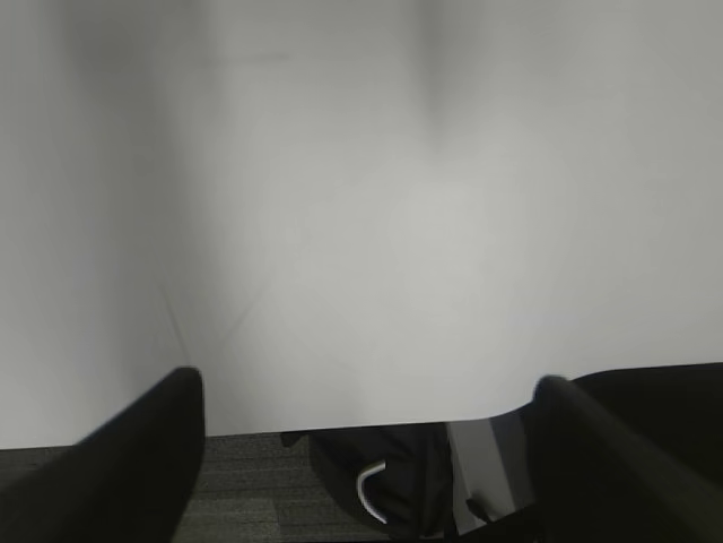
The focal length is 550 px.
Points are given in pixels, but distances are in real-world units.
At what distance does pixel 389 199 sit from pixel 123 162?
10.7 centimetres

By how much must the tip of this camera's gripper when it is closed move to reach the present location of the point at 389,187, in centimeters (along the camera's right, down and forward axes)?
(0.9, -5.8, 10.1)

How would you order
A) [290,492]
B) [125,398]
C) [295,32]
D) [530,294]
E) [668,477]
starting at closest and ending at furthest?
[668,477] < [295,32] < [530,294] < [125,398] < [290,492]

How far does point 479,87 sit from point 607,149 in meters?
0.054

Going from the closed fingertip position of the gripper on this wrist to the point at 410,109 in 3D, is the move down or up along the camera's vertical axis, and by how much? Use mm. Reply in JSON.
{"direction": "up", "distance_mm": 85}

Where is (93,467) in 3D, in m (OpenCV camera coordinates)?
(-0.039, 0.031, 0.081)

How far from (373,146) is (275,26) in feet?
0.181

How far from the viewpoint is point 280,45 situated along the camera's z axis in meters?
0.201

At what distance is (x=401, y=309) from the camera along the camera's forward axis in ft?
0.803

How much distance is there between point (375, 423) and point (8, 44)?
0.221 metres

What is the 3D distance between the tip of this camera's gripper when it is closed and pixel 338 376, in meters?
0.145

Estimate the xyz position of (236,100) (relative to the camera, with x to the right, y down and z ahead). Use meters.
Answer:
(-0.047, -0.058, 0.210)

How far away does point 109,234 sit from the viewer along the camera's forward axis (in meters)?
0.237

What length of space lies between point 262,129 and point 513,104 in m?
0.095

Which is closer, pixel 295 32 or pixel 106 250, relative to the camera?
pixel 295 32

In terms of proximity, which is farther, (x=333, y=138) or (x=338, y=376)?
(x=338, y=376)

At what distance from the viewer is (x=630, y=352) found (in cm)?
24.7

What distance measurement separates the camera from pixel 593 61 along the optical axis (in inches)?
7.79

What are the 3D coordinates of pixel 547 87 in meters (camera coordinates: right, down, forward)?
(0.067, -0.060, 0.202)

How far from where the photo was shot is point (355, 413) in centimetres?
27.1

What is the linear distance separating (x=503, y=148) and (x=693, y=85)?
0.223 ft

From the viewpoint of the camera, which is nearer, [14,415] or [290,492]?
[14,415]

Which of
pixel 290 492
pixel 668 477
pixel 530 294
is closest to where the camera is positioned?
pixel 668 477

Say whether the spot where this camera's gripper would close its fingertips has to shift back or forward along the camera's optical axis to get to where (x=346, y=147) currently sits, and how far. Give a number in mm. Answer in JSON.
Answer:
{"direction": "forward", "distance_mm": 95}

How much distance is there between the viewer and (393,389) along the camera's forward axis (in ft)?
0.865

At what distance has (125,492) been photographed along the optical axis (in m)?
0.085

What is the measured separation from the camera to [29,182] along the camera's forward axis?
22.9 centimetres
